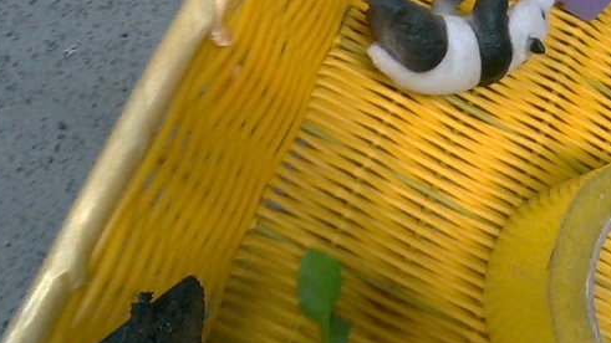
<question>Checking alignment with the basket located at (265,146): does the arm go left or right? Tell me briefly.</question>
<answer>That's left.</answer>
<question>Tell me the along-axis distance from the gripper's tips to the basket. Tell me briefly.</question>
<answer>I'd say 92 mm.</answer>
